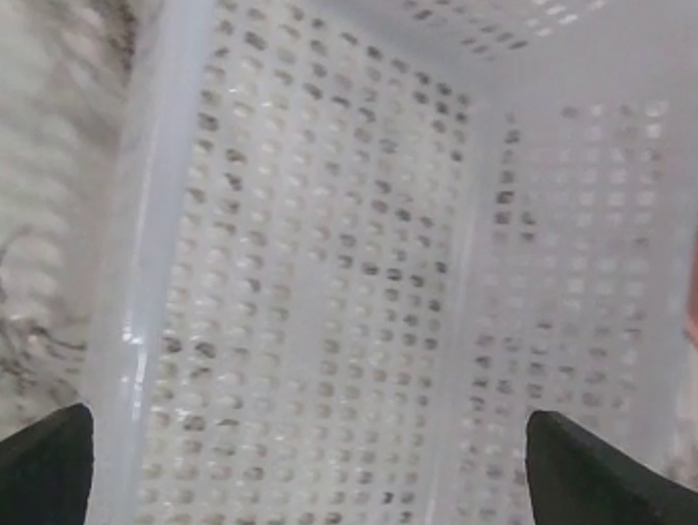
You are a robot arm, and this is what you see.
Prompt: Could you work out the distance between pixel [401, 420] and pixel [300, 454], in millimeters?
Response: 65 mm

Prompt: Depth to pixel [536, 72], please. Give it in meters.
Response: 0.405 m

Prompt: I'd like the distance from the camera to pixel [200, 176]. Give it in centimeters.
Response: 31.5 cm

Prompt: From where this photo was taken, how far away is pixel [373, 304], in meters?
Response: 0.377 m

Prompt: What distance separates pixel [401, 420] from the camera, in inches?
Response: 15.3 in

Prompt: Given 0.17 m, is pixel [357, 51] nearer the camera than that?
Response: no

